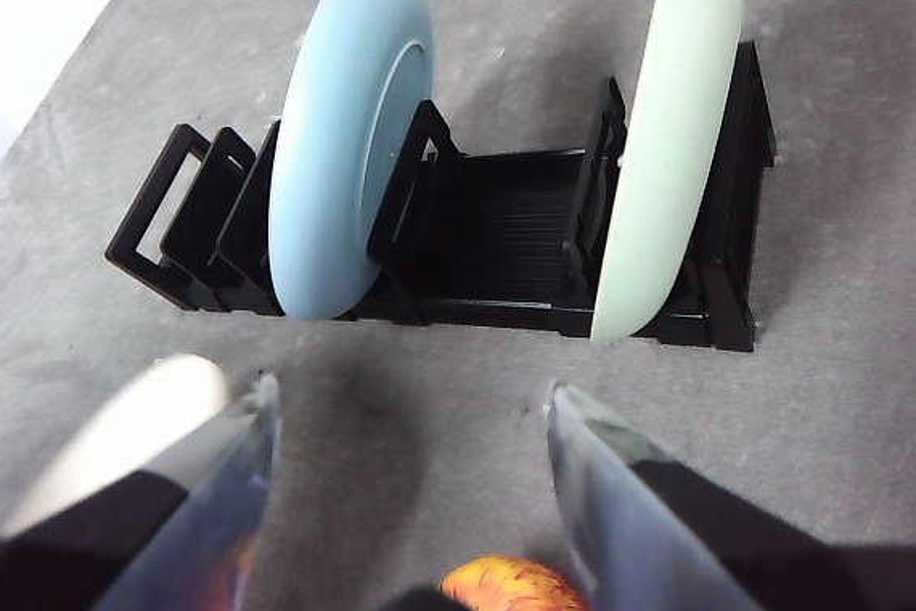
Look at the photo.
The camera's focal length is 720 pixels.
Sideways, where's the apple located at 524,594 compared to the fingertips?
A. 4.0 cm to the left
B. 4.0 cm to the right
B

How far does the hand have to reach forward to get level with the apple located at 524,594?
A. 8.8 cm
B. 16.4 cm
A

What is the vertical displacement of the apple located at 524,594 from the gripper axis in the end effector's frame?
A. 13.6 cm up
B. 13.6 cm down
B

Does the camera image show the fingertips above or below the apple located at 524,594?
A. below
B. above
B

